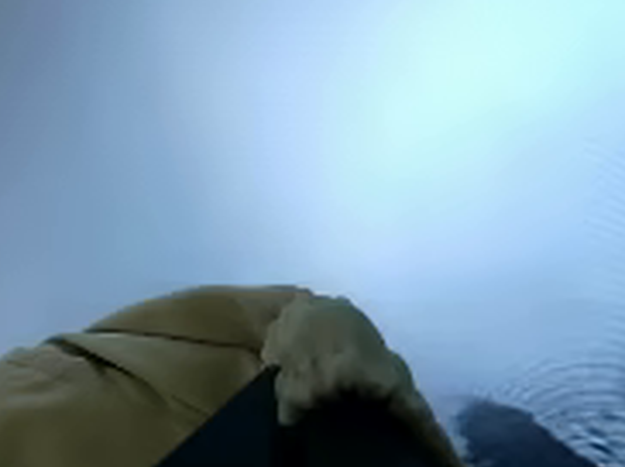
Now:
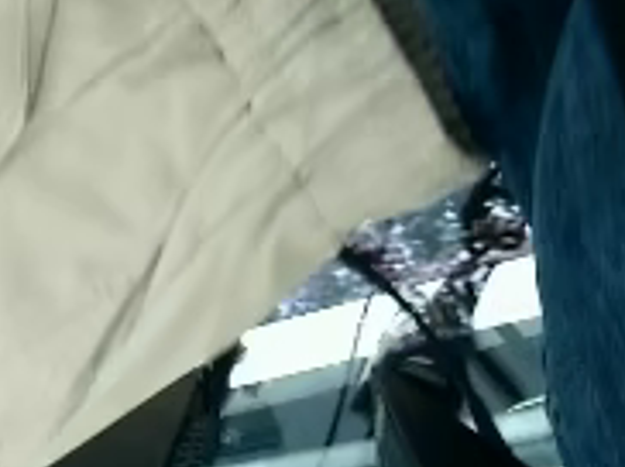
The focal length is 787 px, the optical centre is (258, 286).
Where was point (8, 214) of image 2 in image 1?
out of view
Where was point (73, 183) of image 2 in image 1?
out of view
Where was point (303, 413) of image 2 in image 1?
out of view
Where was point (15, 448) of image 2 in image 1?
out of view
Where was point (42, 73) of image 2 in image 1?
out of view
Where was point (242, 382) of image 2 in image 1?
out of view
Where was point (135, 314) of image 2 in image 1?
out of view
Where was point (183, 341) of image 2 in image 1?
out of view
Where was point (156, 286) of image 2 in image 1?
out of view
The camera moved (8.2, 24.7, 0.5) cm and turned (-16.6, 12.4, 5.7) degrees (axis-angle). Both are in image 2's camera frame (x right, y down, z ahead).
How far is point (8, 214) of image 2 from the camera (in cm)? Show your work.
Match in image 1: out of view, so can't triangulate
Depth by eye ≈ 32.0 cm
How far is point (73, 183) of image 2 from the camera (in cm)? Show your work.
Match in image 1: out of view, so can't triangulate
Depth by eye ≈ 30.8 cm
